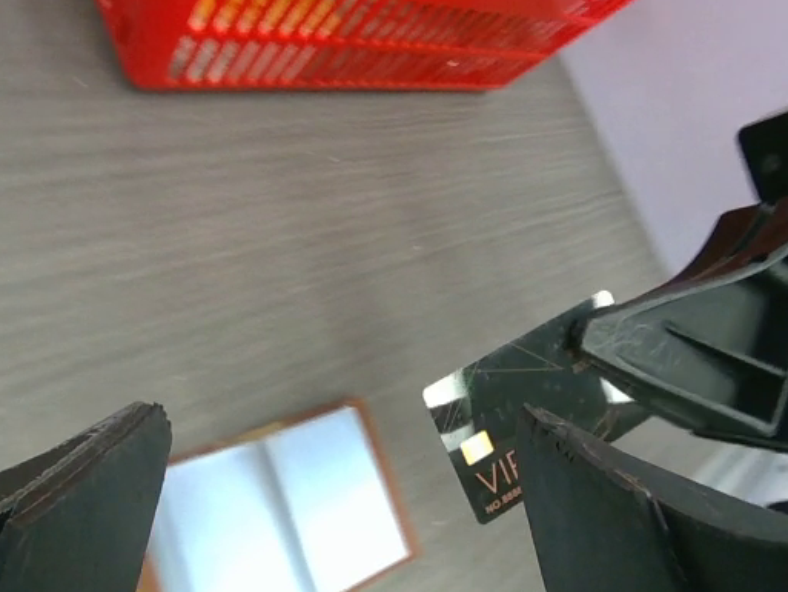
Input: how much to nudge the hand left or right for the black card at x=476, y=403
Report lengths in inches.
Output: My estimate is 1.8 in to the right.
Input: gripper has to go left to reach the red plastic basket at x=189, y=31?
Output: Yes
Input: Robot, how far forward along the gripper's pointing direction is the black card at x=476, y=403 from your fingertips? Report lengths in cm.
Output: The black card at x=476, y=403 is 3.5 cm ahead.
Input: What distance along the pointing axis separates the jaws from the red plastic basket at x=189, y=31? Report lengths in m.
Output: 0.250 m forward.
